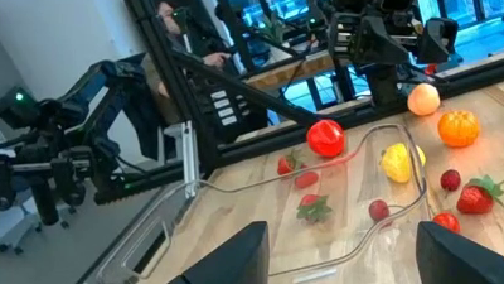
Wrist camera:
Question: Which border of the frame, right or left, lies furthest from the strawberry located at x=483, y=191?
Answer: left

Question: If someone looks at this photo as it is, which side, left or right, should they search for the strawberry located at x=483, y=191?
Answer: right

